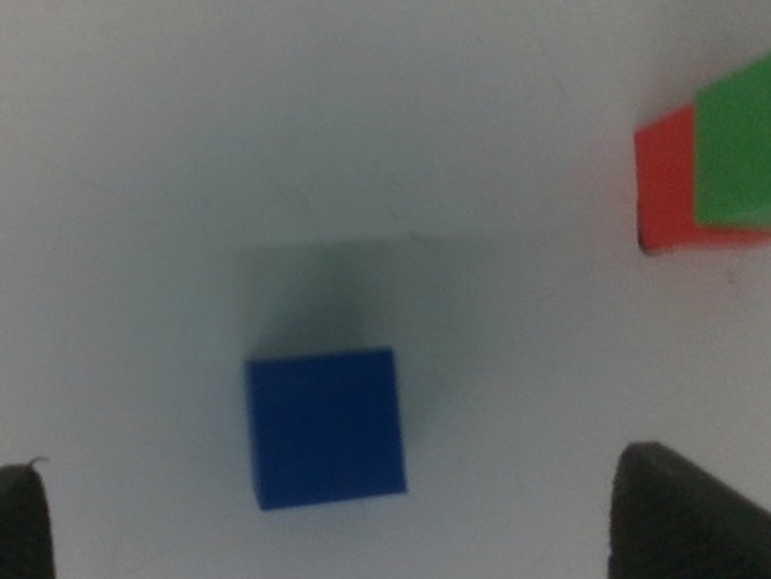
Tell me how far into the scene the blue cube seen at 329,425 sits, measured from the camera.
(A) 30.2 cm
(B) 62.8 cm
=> A
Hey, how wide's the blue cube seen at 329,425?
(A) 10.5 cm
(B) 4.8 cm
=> B
